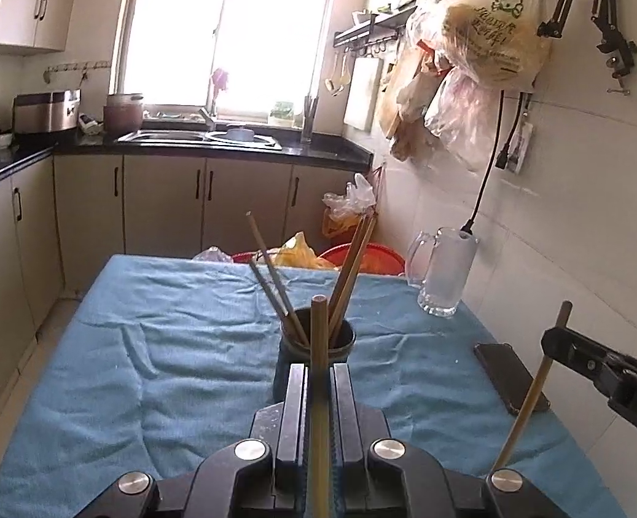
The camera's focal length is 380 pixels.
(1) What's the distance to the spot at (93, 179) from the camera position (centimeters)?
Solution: 141 centimeters
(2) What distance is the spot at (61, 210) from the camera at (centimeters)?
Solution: 143 centimeters
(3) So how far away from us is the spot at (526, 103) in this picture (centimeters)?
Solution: 70 centimeters
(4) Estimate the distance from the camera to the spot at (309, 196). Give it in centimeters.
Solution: 165 centimeters
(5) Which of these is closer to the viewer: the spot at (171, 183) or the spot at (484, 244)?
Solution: the spot at (484, 244)
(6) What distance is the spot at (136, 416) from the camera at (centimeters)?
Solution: 35 centimeters
